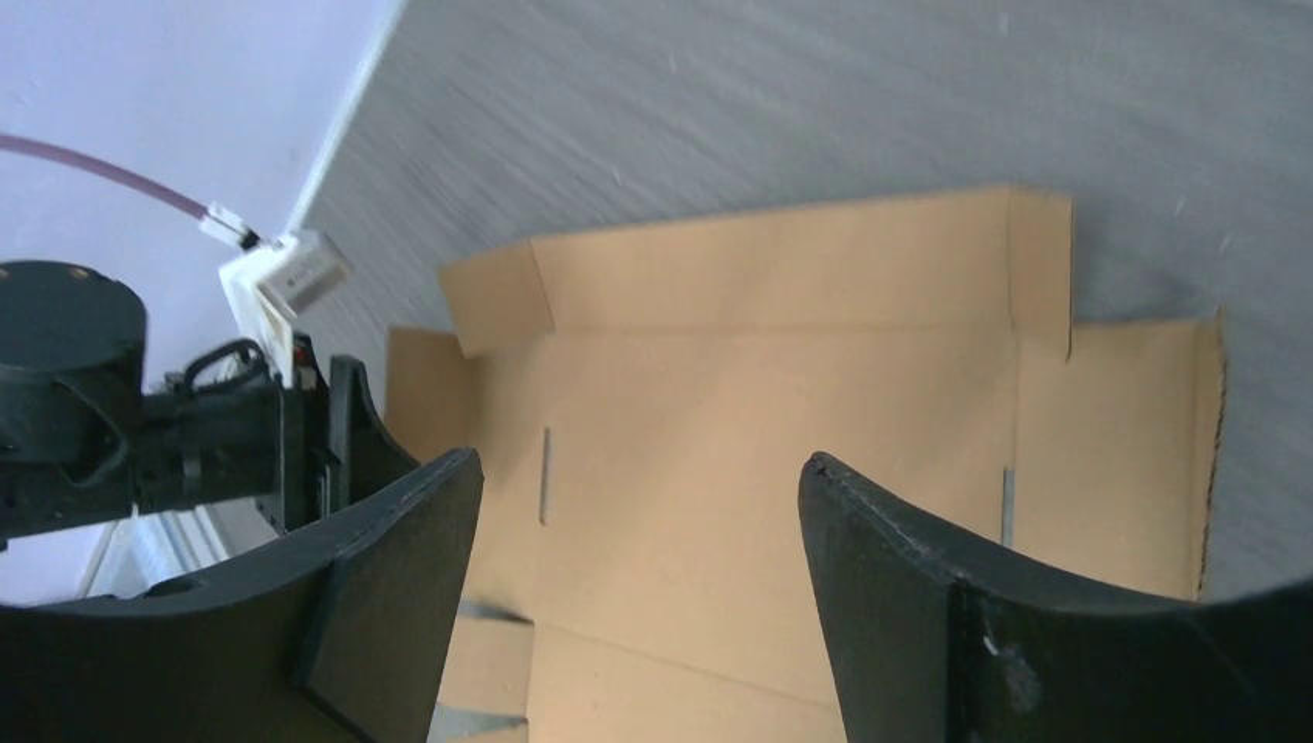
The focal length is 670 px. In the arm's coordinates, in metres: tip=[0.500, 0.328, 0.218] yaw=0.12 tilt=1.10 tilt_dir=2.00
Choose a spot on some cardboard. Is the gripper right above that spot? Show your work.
Cardboard: at (672, 355)
Where the gripper would land: (854, 469)
Gap right in the image ≈ -0.097 m
Gap up in the image ≈ 0.064 m
Image right, in the arm's axes = (cos(yaw), sin(yaw)) = (cos(0.12), sin(0.12)) = (0.993, 0.120)
Image up, in the arm's axes = (-sin(yaw), cos(yaw)) = (-0.120, 0.993)
Move = gap right × image right + gap up × image up = -0.097 × (0.993, 0.120) + 0.064 × (-0.120, 0.993) = (-0.104, 0.052) m
Goal = tip + move = (0.500, 0.328) + (-0.104, 0.052) = (0.396, 0.380) m
Length of the move = √((-0.104)² + 0.052²) = 0.116 m
Lined up (within 0.02 m)? 0.116 ≥ 0.02, so no
